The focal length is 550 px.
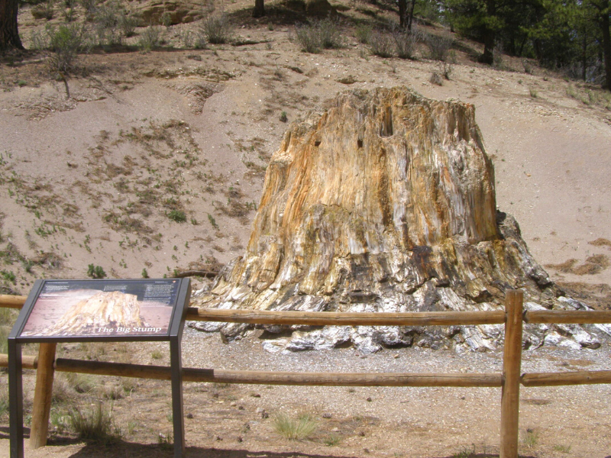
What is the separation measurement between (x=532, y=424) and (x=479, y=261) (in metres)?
2.94

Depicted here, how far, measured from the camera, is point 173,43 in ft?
74.1

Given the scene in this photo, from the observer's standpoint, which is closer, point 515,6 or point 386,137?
point 386,137

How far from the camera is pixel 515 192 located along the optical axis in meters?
15.6

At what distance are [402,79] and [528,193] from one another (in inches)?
285

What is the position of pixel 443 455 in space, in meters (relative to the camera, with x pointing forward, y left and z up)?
(3.59, -0.90, -1.48)

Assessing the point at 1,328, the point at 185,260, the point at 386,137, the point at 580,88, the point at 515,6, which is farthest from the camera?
the point at 515,6

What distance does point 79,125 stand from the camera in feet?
51.0

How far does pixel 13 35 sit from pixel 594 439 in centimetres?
2083

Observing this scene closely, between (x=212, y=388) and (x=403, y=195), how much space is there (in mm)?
3512

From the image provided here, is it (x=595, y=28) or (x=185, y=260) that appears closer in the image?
(x=185, y=260)

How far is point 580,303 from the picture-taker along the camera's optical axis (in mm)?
7088

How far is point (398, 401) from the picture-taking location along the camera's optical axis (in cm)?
473

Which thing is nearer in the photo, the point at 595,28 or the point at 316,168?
the point at 316,168

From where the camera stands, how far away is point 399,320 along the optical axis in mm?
3553

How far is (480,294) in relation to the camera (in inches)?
258

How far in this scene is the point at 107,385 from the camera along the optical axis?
5.03m

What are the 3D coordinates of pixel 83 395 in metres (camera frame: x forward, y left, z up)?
(4.68, 1.90, -1.43)

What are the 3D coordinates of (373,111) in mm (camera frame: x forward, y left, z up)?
(7835, -965, 1675)

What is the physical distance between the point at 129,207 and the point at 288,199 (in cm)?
670

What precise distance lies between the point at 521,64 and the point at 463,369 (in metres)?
24.8

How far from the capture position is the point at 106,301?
3115mm

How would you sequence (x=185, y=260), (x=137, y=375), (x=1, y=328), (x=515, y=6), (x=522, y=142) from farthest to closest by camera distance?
(x=515, y=6) → (x=522, y=142) → (x=185, y=260) → (x=1, y=328) → (x=137, y=375)
